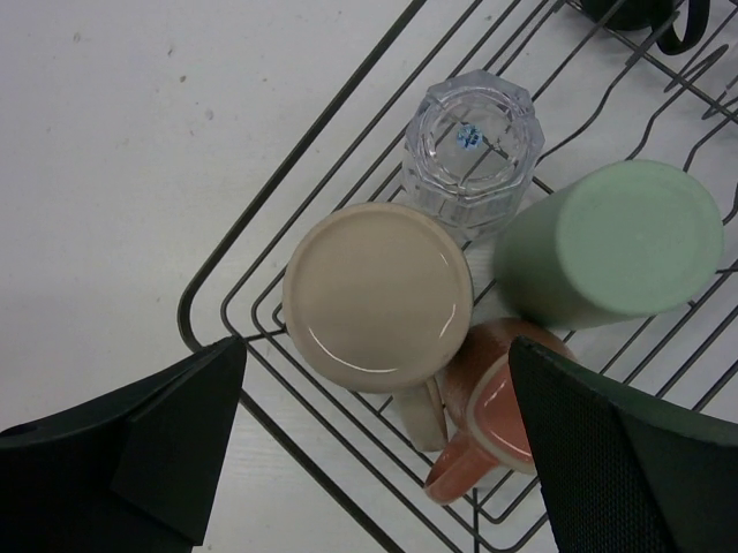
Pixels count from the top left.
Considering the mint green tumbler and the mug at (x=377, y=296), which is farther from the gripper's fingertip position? mint green tumbler
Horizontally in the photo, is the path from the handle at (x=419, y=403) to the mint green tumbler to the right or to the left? right
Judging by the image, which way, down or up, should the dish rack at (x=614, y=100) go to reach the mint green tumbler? down
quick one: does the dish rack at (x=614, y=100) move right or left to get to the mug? left
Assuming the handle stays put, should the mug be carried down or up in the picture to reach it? down
